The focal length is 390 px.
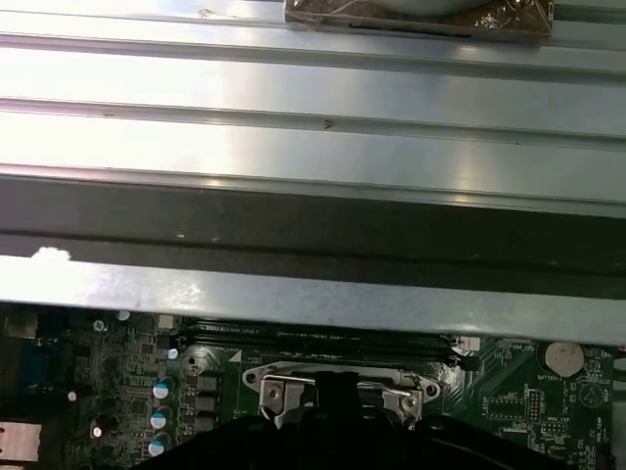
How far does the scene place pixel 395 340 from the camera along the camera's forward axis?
199 millimetres

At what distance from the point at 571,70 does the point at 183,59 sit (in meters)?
0.241

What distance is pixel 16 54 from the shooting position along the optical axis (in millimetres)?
234

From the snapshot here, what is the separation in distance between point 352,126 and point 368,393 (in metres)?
0.155

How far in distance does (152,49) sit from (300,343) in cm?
19.7

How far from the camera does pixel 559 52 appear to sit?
23.8 cm

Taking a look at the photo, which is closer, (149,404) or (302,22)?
(149,404)

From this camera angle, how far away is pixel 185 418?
200mm

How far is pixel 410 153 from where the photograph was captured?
0.775ft

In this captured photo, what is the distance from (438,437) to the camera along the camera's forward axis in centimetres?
10.1

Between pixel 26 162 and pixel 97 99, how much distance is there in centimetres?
5.6

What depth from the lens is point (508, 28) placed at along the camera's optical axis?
228mm

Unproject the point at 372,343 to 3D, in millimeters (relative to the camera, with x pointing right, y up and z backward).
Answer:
(32, -53, -200)

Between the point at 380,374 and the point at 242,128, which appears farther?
the point at 242,128

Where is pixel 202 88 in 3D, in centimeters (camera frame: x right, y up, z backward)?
(-6.6, 9.2, -23.6)

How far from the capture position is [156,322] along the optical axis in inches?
7.97

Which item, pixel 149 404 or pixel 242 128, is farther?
pixel 242 128

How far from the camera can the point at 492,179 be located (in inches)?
9.22

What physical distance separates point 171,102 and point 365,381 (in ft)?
0.643

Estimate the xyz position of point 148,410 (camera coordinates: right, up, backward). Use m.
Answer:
(-0.085, -0.090, -0.201)

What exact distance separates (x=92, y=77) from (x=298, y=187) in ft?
0.470
